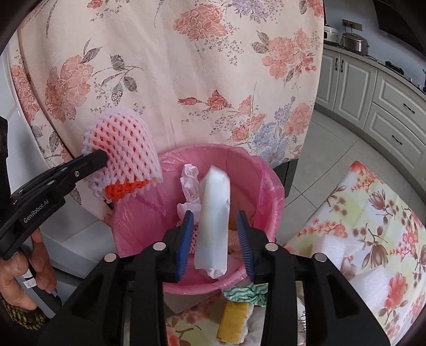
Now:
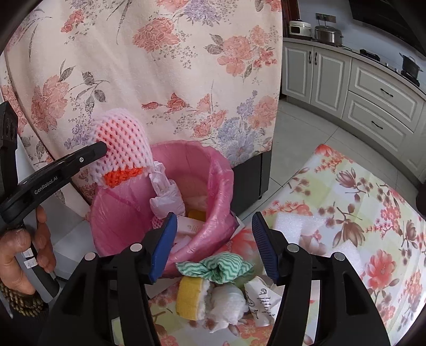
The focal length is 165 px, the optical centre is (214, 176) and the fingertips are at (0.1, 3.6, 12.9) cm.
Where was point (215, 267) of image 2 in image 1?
[265, 292]
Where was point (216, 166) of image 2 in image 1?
[267, 181]
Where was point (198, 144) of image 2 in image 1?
[244, 152]
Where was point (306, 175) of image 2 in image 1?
[344, 193]
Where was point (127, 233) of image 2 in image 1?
[151, 240]
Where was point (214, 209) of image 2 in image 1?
[268, 231]
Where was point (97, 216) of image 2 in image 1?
[120, 223]
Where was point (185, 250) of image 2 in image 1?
[235, 276]
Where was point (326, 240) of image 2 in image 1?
[358, 261]
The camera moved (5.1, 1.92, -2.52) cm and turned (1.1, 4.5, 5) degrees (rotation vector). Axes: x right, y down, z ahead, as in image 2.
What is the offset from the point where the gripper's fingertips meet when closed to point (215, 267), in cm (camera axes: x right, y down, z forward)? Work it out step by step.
Match in image 1: (265, 292)
Lens distortion: too large to triangulate
Depth ~ 16.2 cm
Right of the camera ~ 0.2 cm
Down from the camera ~ 10.2 cm
From the fingertips = (right, down, depth) - fingertips = (0.2, 10.2, 16.2) - (0.1, 3.6, 12.9) = (0.1, 6.6, 3.3) cm
Between the fingers? no
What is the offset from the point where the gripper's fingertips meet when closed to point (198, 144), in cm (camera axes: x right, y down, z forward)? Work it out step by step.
Match in image 1: (244, 152)
Lens distortion: small
Without the rotation = (244, 152) rotated by (-1.1, -4.5, -5) degrees = (229, 154)
Shift in x = 229 - 198 = 31 px
Pixels from centre = 229 - 214 = 15 px
Depth = (focal length * move right - pixels from centre * move ahead) / shift = (165 * 5.1 - 15 * (-2.52)) / 31 = (841.5 - (-37.8)) / 31 = 879.3 / 31 = 28.4 cm
Right of the camera = (x - centre x) * depth / focal length = (198 - 214) * 28.4 / 165 = -2.8 cm
Down from the camera = (y - centre y) * depth / focal length = (144 - 176) * 28.4 / 165 = -5.5 cm
From the fingertips = (right, down, depth) - fingertips = (-2.8, -5.5, 28.4) - (0.1, 3.6, 12.9) = (-2.9, -9.1, 15.5) cm
Between the fingers? no
